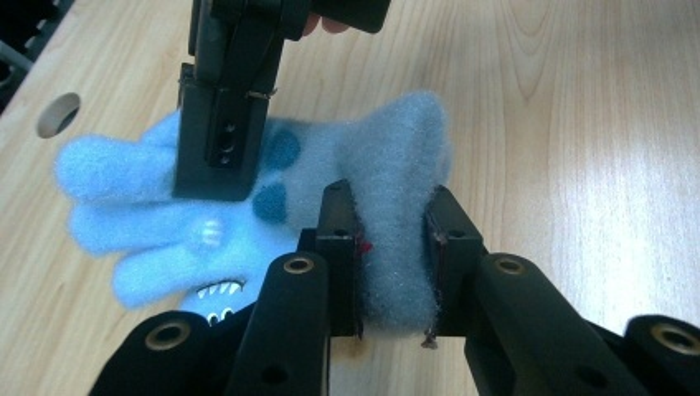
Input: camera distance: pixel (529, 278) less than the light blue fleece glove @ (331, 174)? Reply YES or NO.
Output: YES
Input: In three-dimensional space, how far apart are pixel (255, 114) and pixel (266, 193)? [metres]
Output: 0.023
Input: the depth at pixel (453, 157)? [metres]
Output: 0.195
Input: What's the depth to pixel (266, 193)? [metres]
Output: 0.101
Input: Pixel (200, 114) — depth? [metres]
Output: 0.107
